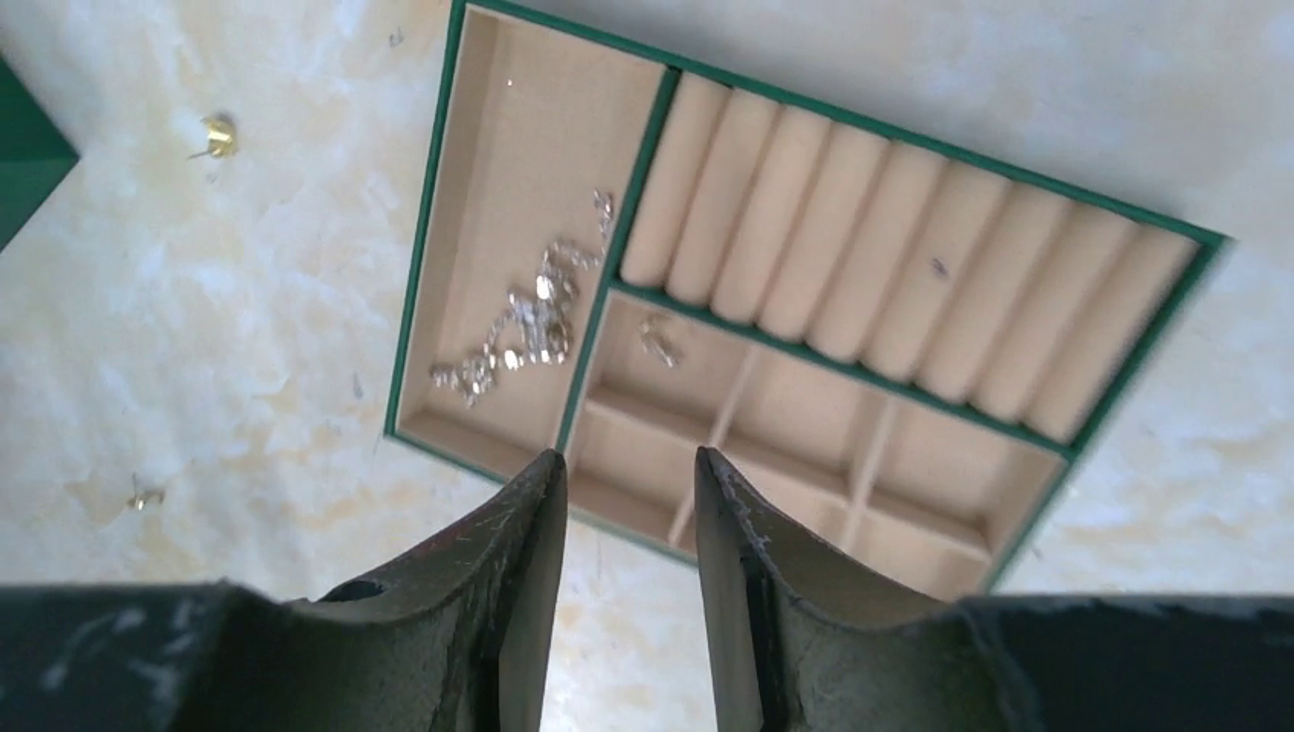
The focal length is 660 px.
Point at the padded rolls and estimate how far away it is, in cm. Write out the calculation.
Position in the image: (853, 261)
Edges: (827, 352), (920, 150)
Span in pixels = sqrt((920 - 827)^2 + (352 - 150)^2) = 222 px
Real span: about 6.1 cm
Distance = focal length * real span / span in pixels = 660 * 6.1 / 222 = 18.1 cm
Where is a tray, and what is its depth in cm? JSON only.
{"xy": [424, 229], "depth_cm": 21.5}
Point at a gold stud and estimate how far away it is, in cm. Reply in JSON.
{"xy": [217, 136], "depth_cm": 24.6}
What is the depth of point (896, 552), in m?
0.229
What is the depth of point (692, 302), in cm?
20.3
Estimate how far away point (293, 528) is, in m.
0.311
